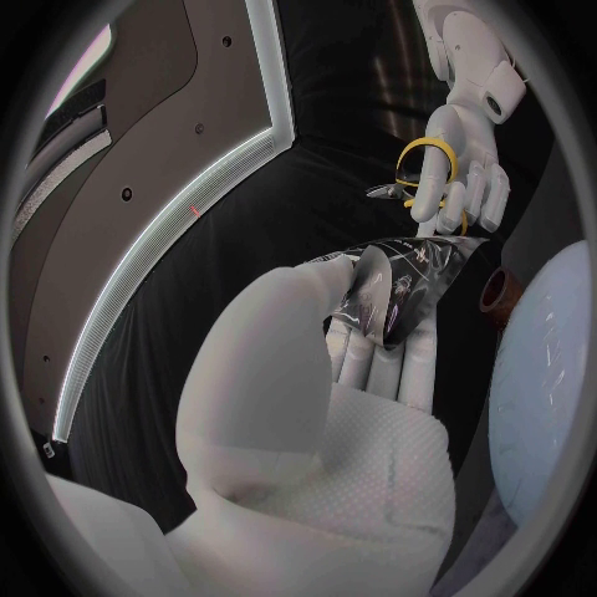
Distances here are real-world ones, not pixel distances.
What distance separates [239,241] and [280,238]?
0.815ft

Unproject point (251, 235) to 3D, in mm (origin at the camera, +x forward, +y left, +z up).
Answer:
(920, 276, 285)

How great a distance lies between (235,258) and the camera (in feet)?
2.858

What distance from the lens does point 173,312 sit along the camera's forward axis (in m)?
0.800

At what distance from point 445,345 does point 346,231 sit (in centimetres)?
62.0

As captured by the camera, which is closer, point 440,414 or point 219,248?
point 440,414

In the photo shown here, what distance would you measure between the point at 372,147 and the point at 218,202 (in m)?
1.161

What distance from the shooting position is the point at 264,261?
2.717 ft

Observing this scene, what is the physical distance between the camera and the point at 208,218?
108.5cm

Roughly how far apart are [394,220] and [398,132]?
1.540 feet

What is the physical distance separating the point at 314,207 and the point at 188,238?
894 millimetres

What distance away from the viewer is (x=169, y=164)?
2.570 ft

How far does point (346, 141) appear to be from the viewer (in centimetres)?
100.5

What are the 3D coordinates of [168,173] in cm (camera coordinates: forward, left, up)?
(80.5, 86.6, 65.7)

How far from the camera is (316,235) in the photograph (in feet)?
2.762

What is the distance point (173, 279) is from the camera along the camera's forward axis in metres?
0.905

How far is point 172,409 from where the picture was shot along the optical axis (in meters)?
0.589

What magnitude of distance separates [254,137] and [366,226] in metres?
1.037

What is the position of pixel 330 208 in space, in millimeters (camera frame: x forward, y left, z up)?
(912, -171, 412)

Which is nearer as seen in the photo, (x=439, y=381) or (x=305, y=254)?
(x=439, y=381)

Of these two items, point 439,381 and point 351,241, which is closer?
point 439,381
